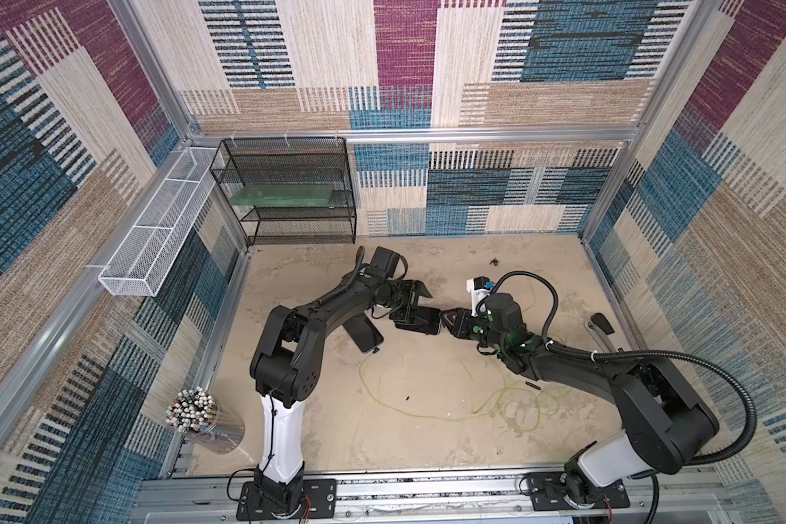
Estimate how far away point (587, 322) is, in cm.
100.8
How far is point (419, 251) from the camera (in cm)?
120.7
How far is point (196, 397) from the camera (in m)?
0.70
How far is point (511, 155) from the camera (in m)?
1.04
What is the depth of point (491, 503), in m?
0.75
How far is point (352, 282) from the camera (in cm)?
70.7
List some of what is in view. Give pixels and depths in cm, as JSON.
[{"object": "clear cup of coloured sticks", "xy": [195, 412], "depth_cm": 68.4}, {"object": "green board on shelf", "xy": [246, 196], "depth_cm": 104.1}, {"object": "white wire mesh basket", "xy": [174, 203], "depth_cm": 84.2}, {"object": "black wire mesh shelf", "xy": [290, 189], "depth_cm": 109.3}]
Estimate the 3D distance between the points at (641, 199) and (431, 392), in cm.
77.6
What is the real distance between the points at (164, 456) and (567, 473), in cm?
89.6
